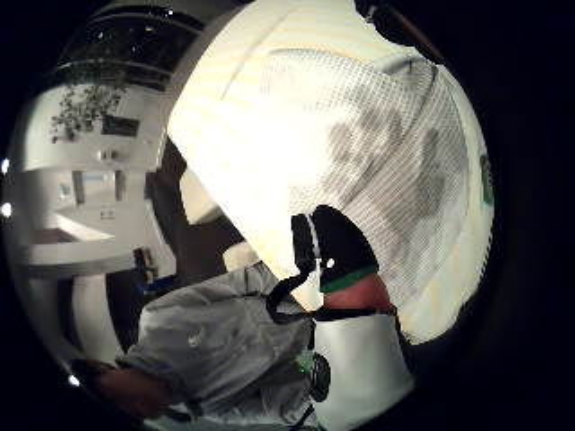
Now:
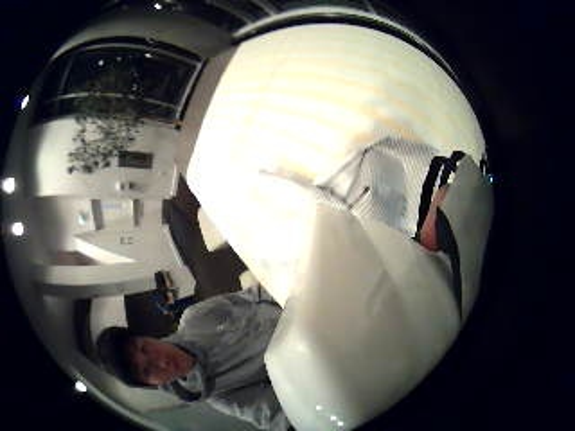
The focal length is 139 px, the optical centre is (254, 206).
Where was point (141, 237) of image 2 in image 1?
[122, 212]
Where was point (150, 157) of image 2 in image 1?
[135, 123]
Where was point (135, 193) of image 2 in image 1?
[118, 163]
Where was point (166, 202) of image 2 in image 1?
[150, 174]
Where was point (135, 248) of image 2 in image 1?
[116, 224]
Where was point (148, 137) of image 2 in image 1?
[135, 101]
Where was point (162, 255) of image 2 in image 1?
[143, 232]
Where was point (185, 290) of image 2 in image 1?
[166, 269]
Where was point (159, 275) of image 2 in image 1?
[138, 253]
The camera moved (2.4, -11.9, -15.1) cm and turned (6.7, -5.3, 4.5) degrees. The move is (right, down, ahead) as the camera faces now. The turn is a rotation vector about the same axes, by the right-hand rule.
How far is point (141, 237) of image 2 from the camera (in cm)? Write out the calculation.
In image 1: (122, 212)
Lens distortion: too large to triangulate
Depth by eye ~ 289.8 cm
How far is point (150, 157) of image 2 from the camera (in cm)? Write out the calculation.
In image 1: (135, 123)
Lens distortion: too large to triangulate
Depth by eye ~ 235.3 cm
